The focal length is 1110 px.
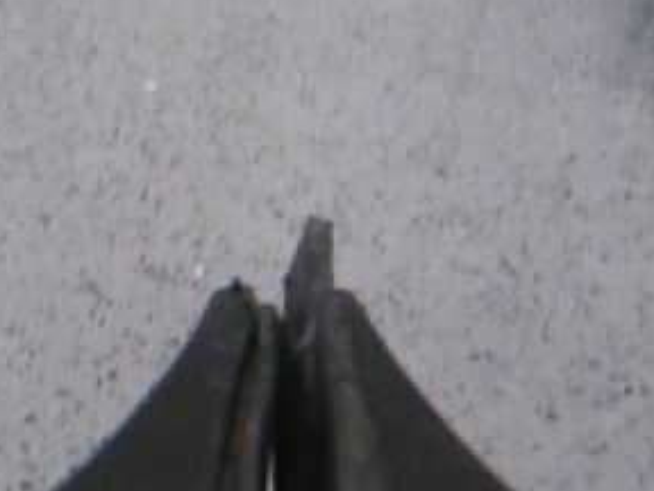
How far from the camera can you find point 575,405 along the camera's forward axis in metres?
0.227

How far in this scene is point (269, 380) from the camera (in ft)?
0.376

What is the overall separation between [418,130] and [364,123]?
0.051ft

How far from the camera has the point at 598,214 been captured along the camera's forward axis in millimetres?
287

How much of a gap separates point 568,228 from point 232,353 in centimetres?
18.6

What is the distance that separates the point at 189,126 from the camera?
0.975 ft

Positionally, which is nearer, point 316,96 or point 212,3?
point 316,96

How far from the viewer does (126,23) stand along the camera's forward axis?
1.132ft

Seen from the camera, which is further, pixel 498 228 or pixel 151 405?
pixel 498 228

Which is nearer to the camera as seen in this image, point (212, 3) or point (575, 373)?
point (575, 373)

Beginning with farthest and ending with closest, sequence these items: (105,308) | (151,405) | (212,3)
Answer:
(212,3) > (105,308) > (151,405)

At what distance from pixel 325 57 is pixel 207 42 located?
0.037m

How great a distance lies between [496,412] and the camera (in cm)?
22.2

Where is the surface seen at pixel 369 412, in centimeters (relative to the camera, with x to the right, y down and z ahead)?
(0.3, 1.4, 9.4)

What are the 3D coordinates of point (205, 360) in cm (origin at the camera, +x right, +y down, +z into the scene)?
(-1.1, 1.1, 10.6)

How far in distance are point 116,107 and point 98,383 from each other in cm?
10.9

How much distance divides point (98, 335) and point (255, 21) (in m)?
0.163

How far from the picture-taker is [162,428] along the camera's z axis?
0.298 ft

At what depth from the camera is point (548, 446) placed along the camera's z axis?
21.6 cm

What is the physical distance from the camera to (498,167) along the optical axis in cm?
30.1

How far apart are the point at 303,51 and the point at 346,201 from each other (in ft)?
0.283

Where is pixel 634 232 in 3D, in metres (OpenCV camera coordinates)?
(0.077, -0.003, 0.282)

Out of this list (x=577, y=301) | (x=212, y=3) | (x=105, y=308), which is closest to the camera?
(x=105, y=308)
